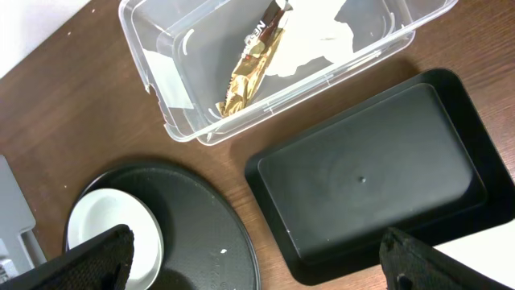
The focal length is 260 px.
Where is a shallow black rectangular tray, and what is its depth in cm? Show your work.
Location: (397, 166)
Endpoints: (275, 238), (488, 136)
Apparent size = sqrt((488 - 275)**2 + (238 - 136)**2) = 236 px
Actual size ~ 27.7 cm
Distance from the camera = focal length * actual size / apparent size = 260 * 27.7 / 236 = 30.5 cm
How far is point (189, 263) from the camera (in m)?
0.417
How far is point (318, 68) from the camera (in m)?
0.348
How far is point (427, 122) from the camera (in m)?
0.322
